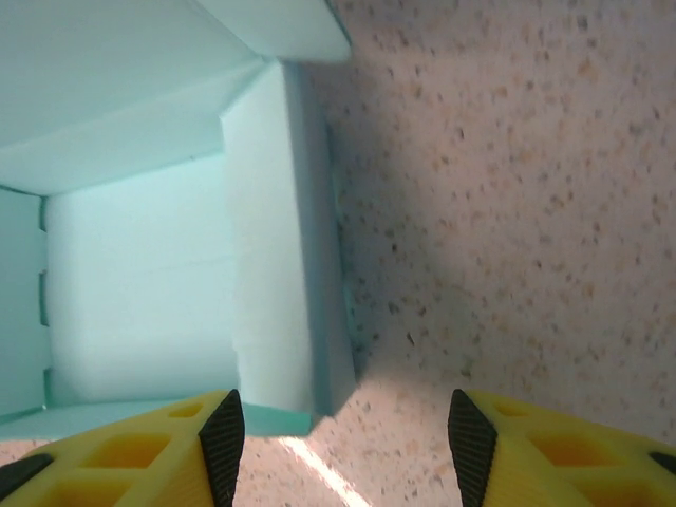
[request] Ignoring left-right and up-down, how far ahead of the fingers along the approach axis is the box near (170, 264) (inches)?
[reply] 3 inches.
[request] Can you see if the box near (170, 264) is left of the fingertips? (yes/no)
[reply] Yes.
